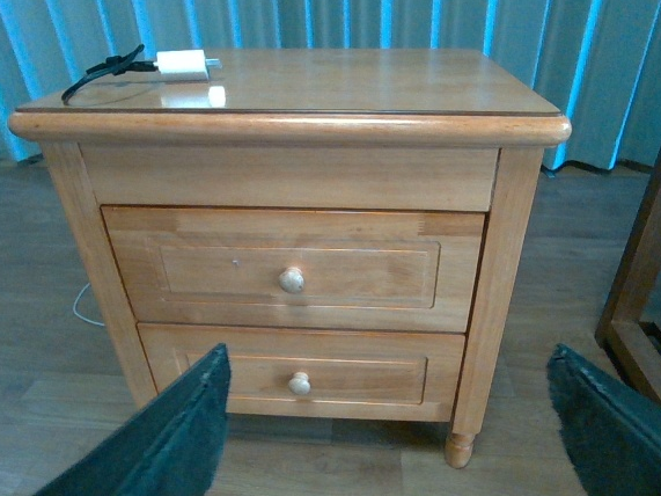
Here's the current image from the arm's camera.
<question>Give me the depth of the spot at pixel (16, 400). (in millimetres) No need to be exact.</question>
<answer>770</answer>
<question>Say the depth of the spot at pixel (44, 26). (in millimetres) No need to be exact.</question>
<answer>1432</answer>
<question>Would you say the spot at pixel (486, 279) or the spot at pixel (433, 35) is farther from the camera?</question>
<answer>spot at pixel (433, 35)</answer>
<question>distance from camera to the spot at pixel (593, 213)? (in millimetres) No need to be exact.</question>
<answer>1279</answer>
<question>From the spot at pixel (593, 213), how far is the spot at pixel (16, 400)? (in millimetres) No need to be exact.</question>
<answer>1408</answer>
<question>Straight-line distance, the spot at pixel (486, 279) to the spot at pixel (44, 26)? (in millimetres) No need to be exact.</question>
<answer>1591</answer>
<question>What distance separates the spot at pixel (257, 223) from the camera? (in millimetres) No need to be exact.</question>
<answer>445</answer>
